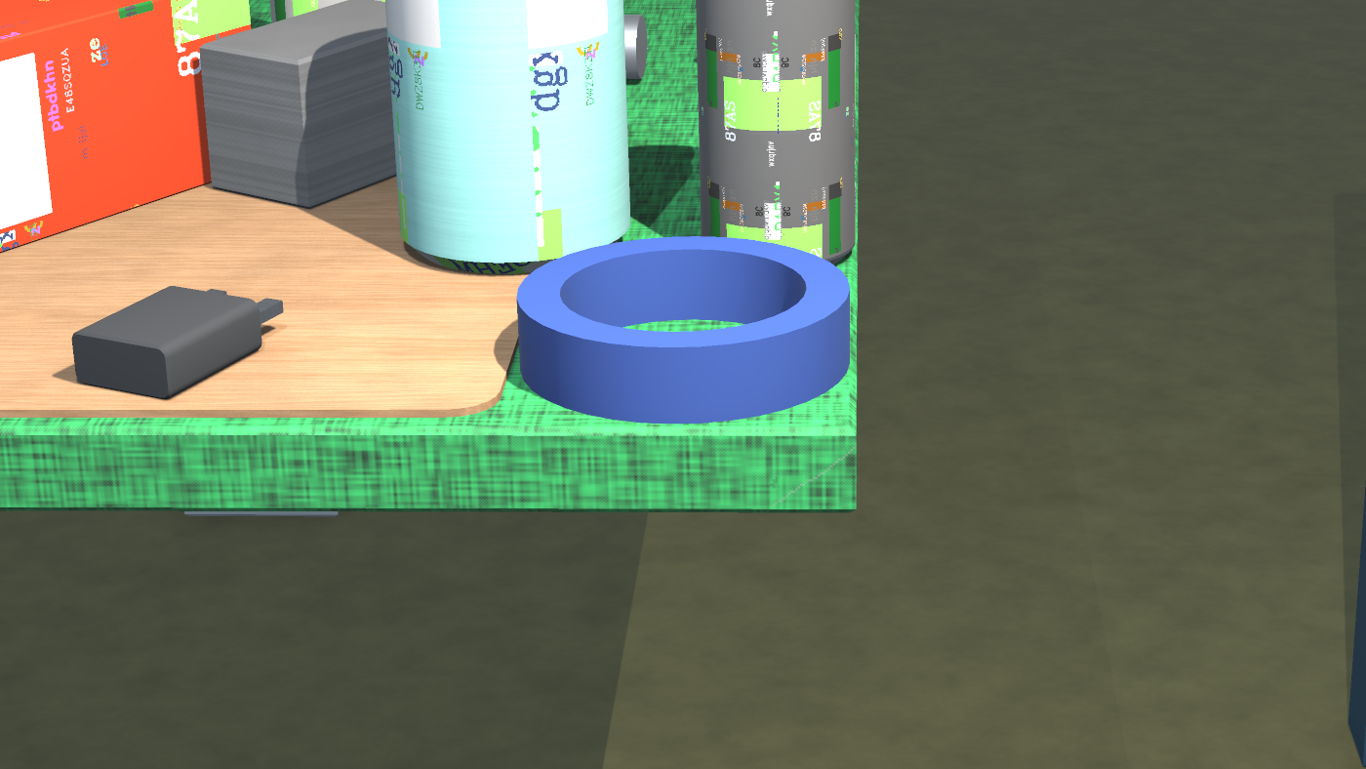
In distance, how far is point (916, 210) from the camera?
156.79 inches

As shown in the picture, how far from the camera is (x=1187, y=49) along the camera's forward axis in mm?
4802

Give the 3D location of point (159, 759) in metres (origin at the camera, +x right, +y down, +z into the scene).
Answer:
(-0.481, 0.345, 2.509)

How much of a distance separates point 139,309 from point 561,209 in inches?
5.85

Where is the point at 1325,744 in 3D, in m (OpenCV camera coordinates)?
(0.585, 0.327, 2.483)

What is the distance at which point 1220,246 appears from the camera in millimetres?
3796

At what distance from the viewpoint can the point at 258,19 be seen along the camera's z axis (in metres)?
1.282

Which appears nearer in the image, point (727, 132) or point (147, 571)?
point (727, 132)

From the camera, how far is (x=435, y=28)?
892mm

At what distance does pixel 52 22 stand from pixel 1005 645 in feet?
6.053

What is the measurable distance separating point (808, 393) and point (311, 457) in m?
0.149

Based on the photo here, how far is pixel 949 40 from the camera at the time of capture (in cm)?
490.1

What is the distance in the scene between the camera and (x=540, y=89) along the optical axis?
896 millimetres

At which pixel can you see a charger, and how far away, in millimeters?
(170, 341), 820 millimeters

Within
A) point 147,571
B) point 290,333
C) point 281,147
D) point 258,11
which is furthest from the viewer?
point 147,571

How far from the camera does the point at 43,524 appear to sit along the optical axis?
301.0cm

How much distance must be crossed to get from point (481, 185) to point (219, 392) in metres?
0.128

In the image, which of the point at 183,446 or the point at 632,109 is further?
the point at 632,109
